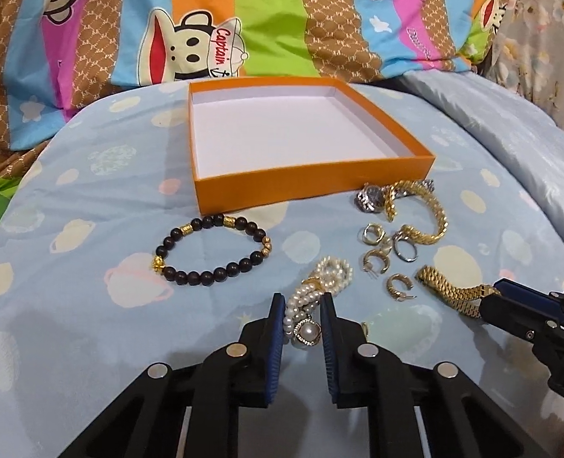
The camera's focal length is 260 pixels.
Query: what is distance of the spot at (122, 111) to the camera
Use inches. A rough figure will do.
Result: 11 in
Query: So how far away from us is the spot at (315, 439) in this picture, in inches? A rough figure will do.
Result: 4 in
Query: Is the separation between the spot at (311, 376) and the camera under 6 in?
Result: Yes
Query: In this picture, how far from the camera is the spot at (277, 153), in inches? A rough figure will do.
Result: 9 in
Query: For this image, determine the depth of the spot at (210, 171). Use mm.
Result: 208 mm
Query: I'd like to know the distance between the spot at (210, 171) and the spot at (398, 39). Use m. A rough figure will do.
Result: 0.61 m
